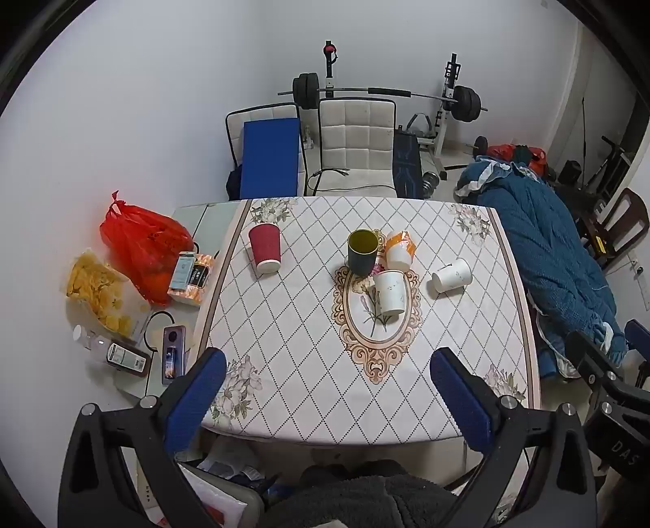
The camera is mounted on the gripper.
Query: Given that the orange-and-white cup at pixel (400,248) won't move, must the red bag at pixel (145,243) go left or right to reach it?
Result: right
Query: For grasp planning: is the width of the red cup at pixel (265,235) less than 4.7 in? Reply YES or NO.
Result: YES
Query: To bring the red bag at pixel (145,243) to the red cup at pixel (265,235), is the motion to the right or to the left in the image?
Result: right
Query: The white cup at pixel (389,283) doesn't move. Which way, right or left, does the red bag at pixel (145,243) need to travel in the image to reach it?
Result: right
